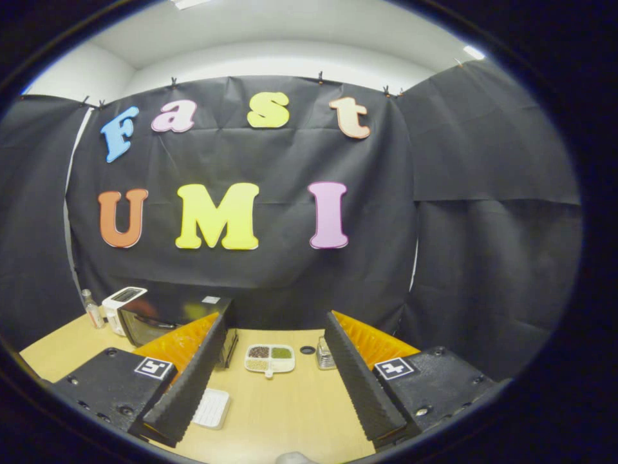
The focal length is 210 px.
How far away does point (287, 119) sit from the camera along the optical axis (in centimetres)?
77.5

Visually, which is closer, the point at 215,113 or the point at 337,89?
the point at 215,113

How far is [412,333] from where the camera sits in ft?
2.486

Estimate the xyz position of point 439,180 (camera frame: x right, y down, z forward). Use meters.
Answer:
(0.562, -0.244, 0.721)

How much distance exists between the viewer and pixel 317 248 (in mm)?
810

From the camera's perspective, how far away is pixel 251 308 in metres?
0.764

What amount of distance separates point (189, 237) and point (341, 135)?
2.697 feet

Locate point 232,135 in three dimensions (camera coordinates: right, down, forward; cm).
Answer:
(-30.6, -47.2, 74.4)

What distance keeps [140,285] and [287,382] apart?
2.500ft

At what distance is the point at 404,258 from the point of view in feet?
2.816

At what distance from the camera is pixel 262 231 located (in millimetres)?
792

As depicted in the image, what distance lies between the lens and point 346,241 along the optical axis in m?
0.820

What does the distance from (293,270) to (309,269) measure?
65 millimetres

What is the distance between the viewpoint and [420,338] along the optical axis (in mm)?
700

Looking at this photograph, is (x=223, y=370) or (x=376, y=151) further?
(x=376, y=151)

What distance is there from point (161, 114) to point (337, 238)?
107.2cm

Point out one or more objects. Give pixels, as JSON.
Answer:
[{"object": "wooden table", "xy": [279, 412]}]
